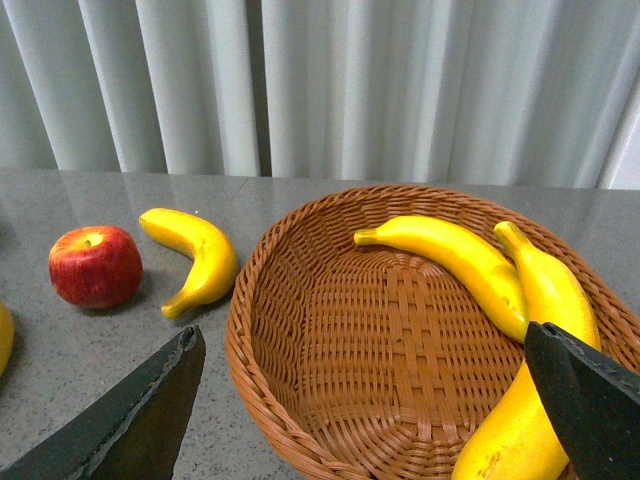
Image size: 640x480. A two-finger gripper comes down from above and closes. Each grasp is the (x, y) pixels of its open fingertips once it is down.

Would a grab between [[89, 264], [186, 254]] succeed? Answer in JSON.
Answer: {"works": false, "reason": "finger_hits_object"}

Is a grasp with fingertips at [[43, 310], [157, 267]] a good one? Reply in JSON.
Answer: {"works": false, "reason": "slips"}

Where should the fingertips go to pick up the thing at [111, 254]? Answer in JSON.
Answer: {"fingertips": [[39, 289], [151, 253]]}

